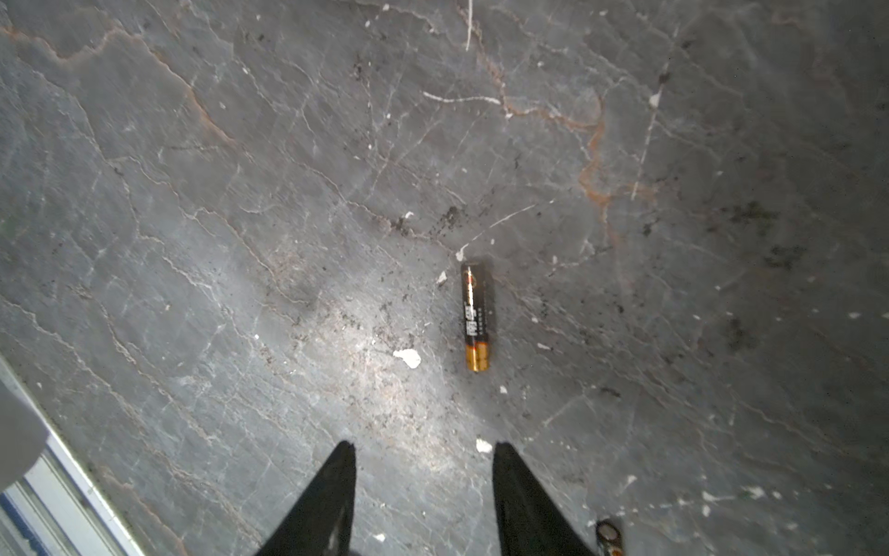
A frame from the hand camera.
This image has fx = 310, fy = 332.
After a 3 cm push forward along its pointing axis, is the end effector still shy of the battery near 476,315? -> yes
